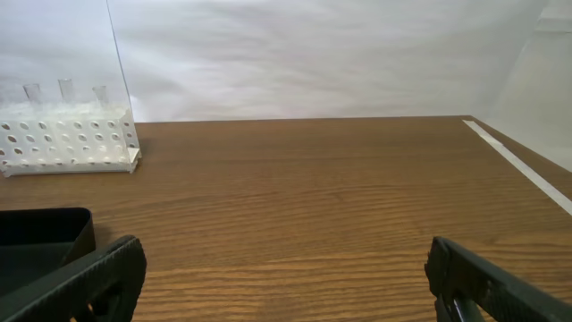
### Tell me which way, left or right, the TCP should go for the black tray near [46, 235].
left

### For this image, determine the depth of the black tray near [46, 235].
~31.0 cm

